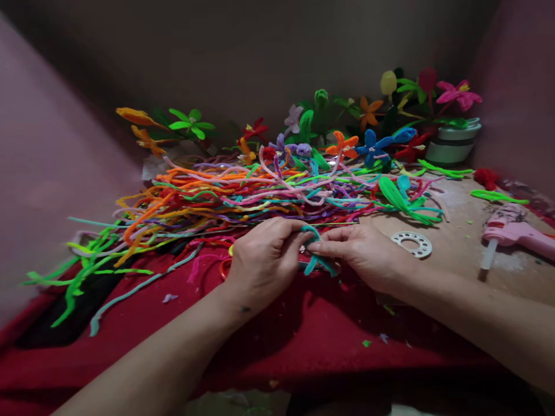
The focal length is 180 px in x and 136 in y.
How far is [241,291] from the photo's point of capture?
157 mm

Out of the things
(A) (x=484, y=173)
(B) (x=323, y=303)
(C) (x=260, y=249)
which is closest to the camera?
(C) (x=260, y=249)

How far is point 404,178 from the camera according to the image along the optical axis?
298mm

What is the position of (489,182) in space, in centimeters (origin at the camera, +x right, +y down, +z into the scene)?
(37.2, -6.0, 26.0)

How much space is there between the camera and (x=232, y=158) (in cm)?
51.1

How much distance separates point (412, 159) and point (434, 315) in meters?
0.385

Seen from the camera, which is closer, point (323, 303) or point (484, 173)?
point (323, 303)

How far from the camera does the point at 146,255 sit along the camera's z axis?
1.183 feet

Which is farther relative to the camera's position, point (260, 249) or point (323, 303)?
point (323, 303)

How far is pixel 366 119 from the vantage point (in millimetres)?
394

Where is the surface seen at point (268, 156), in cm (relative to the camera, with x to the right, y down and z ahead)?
(-1.3, -12.6, 34.7)

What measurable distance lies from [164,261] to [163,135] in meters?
0.366

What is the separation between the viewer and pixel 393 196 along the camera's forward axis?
26.5 cm

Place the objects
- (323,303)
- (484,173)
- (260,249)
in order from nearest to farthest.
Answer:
(260,249) → (323,303) → (484,173)

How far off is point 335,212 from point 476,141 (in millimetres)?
342

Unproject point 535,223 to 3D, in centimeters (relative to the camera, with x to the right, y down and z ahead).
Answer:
(36.0, 3.0, 19.6)

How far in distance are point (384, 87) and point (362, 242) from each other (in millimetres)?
412

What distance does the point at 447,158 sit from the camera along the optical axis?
0.328 metres

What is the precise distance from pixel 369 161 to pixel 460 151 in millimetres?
182

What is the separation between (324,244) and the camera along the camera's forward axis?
186 mm

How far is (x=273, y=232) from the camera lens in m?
0.169

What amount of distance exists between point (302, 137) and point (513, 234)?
40.0 centimetres
